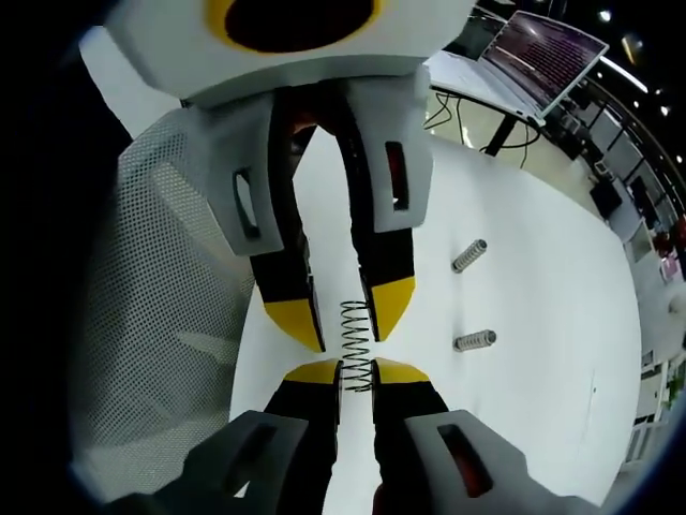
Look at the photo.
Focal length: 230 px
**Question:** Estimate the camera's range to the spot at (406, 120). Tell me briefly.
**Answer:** Close to 6.6cm.

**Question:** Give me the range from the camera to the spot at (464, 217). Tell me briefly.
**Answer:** I'd estimate 29.1cm.

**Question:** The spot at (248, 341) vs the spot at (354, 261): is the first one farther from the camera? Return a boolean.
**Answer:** false

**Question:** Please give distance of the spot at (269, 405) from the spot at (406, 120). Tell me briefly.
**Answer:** I get 11.0cm.

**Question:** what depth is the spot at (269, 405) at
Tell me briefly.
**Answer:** 6.5cm, roughly.

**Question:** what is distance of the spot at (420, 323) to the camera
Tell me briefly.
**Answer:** Looks like 22.0cm.

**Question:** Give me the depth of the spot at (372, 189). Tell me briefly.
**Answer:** It's roughly 7.8cm from the lens.

